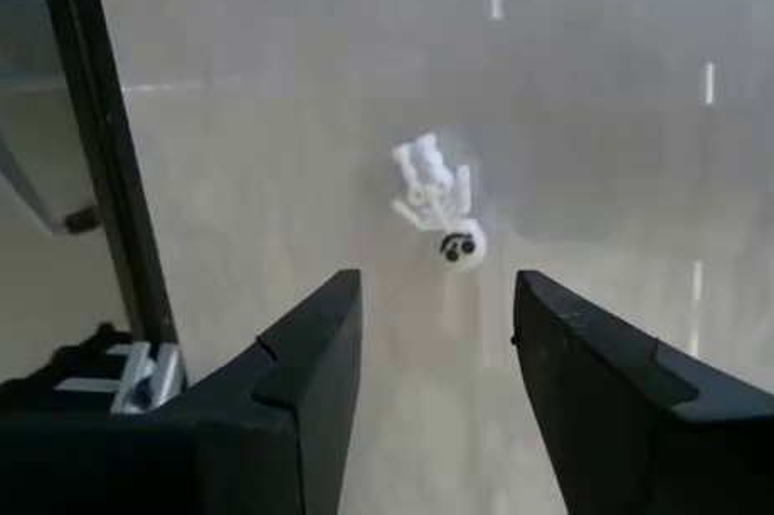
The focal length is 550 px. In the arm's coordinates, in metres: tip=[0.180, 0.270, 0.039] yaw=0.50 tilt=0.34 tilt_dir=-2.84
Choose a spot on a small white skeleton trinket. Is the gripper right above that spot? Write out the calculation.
Small white skeleton trinket: pixel (440, 209)
Going straight down, the gripper lands at: (484, 246)
Gap right in the picture ≈ -0.012 m
Gap up in the picture ≈ 0.009 m
Picture right, in the arm's axes = (cos(yaw), sin(yaw)) = (cos(0.50), sin(0.50)) = (0.878, 0.479)
Picture up, in the arm's axes = (-sin(yaw), cos(yaw)) = (-0.479, 0.878)
Move = gap right × picture right + gap up × picture up = -0.012 × (0.878, 0.479) + 0.009 × (-0.479, 0.878) = (-0.015, 0.002) m
New position = tip + move = (0.180, 0.270) + (-0.015, 0.002) = (0.165, 0.272) m
Length of the move = √((-0.015)² + 0.002²) = 0.015 m
Lined up (within 0.02 m)? 0.015 < 0.02, so yes
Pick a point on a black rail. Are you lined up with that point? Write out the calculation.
Black rail: pixel (108, 162)
Going straight down, the gripper lands at: (484, 246)
Gap right in the picture ≈ -0.111 m
Gap up in the picture ≈ 0.015 m
Picture right, in the arm's axes = (cos(yaw), sin(yaw)) = (cos(0.50), sin(0.50)) = (0.878, 0.479)
Picture up, in the arm's axes = (-sin(yaw), cos(yaw)) = (-0.479, 0.878)
Move = gap right × picture right + gap up × picture up = -0.111 × (0.878, 0.479) + 0.015 × (-0.479, 0.878) = (-0.105, -0.040) m
New position = tip + move = (0.180, 0.270) + (-0.105, -0.040) = (0.075, 0.230) m
Length of the move = √((-0.105)² + (-0.040)²) = 0.112 m
Lined up (within 0.02 m)? 0.112 ≥ 0.02, so no
